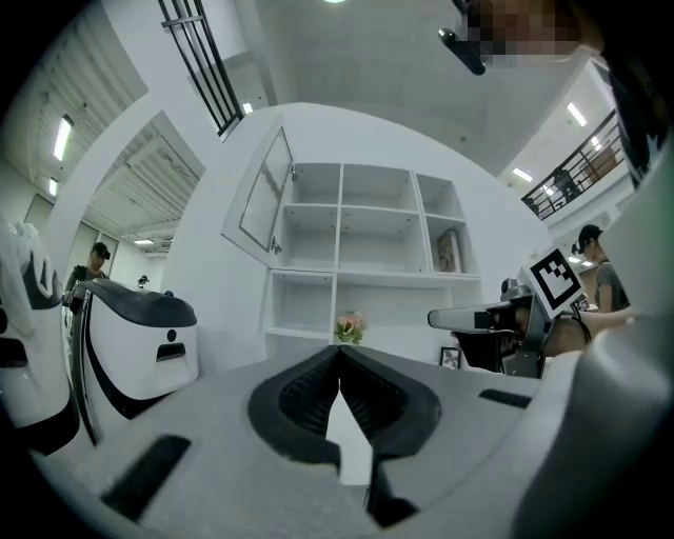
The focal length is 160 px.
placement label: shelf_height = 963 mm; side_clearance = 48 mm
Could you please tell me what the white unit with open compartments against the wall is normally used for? Storing and displaying items
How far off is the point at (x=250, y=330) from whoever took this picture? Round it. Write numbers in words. seventy-nine centimetres
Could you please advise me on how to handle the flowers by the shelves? Hold them gently low down by the stems or their container, so the petals aren't crushed.
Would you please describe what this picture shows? A wide-angle view past a dark gripper shows a white shelving unit with an open door, a bunch of flowers, a device carrying a black-and-white square marker, and people in the background of a bright indoor space.
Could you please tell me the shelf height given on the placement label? The shelf height given on the label is 963 mm.
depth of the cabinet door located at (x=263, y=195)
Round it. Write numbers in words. fifty-three centimetres
